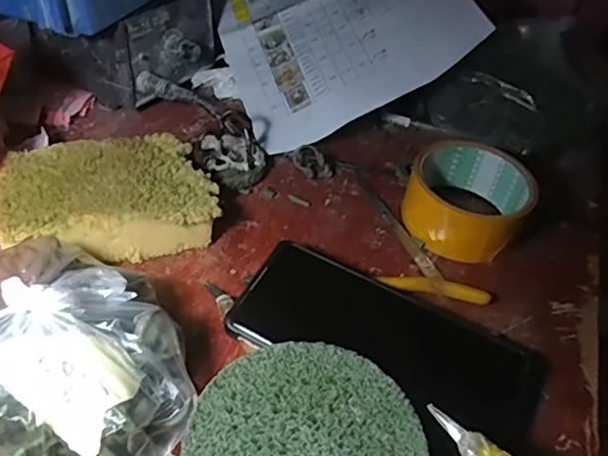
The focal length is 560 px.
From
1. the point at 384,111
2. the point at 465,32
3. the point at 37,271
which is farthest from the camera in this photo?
the point at 384,111

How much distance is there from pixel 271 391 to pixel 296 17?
0.384 metres

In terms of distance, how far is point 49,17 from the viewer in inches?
15.42

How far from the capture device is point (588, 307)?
390 millimetres

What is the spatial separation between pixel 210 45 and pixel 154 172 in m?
0.217

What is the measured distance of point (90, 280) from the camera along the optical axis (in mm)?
282

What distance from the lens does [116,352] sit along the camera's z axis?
264 millimetres

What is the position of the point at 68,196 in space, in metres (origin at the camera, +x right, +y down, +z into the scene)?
(-0.149, -0.020, 0.346)

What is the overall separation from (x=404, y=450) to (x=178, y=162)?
0.241 m

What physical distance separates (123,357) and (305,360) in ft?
0.294

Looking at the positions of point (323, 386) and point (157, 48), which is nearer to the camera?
point (323, 386)

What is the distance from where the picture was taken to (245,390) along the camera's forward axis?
27.6 centimetres

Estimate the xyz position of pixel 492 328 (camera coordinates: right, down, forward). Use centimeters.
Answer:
(12.0, 6.4, 36.4)

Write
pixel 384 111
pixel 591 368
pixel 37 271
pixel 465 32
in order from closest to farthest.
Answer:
pixel 37 271
pixel 591 368
pixel 465 32
pixel 384 111

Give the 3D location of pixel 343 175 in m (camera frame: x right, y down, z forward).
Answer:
(0.032, -0.044, 0.467)

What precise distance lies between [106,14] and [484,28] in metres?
0.292

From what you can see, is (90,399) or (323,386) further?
(323,386)

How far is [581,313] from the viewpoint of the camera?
0.385 metres

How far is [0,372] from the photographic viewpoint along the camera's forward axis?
0.804ft

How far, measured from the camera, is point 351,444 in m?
0.261

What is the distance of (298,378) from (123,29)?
31.9 cm

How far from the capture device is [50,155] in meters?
0.375

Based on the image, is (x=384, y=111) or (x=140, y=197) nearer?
(x=140, y=197)
